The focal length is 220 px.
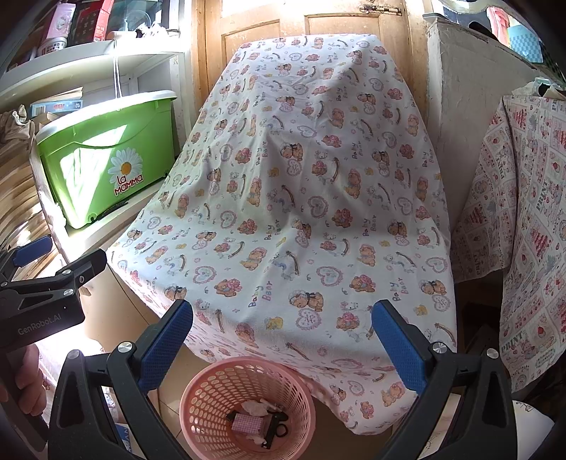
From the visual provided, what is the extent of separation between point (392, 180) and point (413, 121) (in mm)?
148

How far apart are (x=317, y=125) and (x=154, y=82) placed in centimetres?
67.5

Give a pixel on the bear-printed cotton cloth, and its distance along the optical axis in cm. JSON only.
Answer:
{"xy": [301, 212], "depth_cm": 35.1}

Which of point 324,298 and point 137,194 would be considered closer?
point 324,298

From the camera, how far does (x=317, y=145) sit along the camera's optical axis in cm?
31.7

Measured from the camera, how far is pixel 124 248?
33.0cm

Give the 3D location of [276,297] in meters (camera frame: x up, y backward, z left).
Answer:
(-0.066, -0.238, 0.008)

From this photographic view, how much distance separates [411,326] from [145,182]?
0.672 m

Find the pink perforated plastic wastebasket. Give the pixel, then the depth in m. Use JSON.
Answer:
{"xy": [248, 407], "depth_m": 0.437}

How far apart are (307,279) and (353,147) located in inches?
9.05

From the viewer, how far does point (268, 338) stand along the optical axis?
0.204 m

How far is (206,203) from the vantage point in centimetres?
39.9

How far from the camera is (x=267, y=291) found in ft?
0.795

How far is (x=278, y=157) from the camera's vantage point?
340 mm

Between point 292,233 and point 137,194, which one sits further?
point 137,194

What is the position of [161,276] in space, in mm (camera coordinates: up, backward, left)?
(-55, -271, 173)

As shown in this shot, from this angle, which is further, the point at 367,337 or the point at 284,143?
the point at 284,143

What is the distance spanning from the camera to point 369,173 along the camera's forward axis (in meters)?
0.333

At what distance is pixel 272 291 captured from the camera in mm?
244
